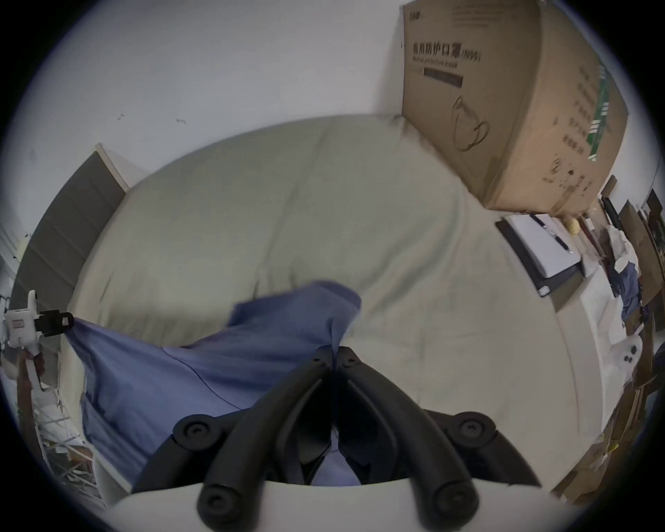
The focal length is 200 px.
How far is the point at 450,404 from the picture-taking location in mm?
159

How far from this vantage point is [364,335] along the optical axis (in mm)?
213

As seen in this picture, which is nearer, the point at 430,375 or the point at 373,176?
the point at 430,375

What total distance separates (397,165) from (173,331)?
53.5cm

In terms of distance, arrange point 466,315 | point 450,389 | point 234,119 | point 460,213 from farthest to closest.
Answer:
point 234,119
point 460,213
point 466,315
point 450,389

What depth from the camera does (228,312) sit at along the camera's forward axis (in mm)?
240

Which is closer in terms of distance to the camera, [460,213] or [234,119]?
[460,213]

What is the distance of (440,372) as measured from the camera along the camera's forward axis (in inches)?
7.12

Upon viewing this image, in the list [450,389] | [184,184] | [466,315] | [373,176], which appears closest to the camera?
[450,389]

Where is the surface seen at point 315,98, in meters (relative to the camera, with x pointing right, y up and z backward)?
(-0.067, 0.647, -0.579)

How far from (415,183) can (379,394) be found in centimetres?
38.9

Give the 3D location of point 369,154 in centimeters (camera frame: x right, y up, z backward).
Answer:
(8.9, 26.7, -42.1)

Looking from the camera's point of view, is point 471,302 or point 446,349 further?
point 471,302

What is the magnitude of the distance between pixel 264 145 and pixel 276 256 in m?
0.451

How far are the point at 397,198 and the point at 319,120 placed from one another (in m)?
0.537

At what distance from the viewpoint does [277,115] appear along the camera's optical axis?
62.3cm

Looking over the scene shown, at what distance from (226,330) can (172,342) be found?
105 mm

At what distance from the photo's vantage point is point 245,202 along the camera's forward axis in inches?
14.23

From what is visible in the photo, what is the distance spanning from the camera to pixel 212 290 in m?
0.260

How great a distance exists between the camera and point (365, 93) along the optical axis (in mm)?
565

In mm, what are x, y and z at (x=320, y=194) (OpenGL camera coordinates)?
(-22, 133, -347)

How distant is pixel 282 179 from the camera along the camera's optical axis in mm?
389

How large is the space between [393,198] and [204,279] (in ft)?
1.139
